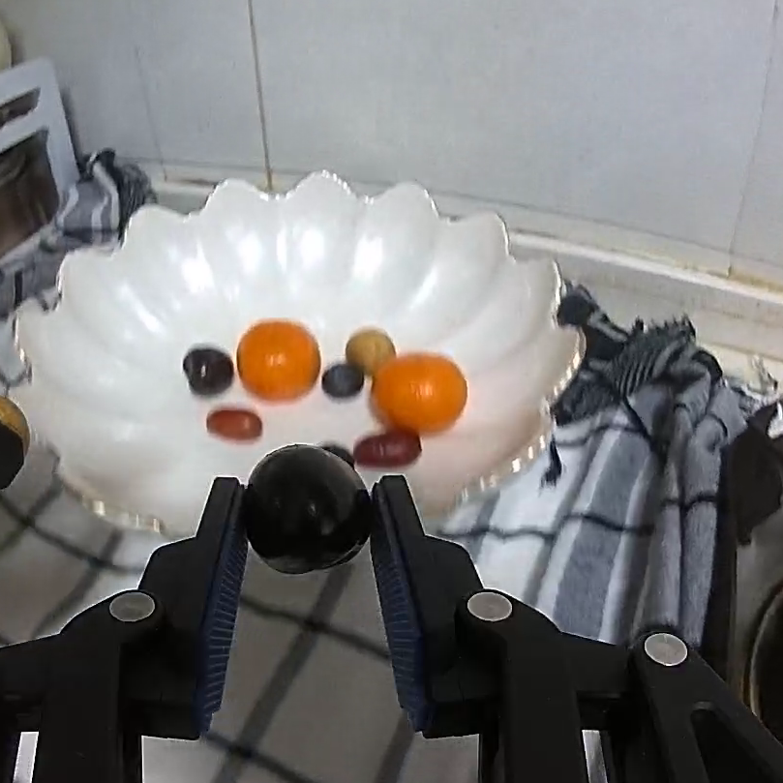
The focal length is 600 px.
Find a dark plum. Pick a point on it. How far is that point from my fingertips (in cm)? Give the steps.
Where the fingertips would meet: at (312, 497), depth ≈ 12.9 cm
Dark plum: at (310, 507), depth ≈ 11.0 cm
Ahead = object depth - fingertip depth = 11.0 - 12.9 = -1.9 cm
Right of the fingertips ≈ -0.1 cm
Down from the fingertips ≈ -0.4 cm
Distance = sqrt(ahead^2 + right^2 + down^2) = sqrt((-1.9)^2 + (-0.1)^2 + (-0.4)^2) = 1.9 cm
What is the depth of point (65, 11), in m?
0.427
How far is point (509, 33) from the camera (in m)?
0.309
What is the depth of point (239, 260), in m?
0.392
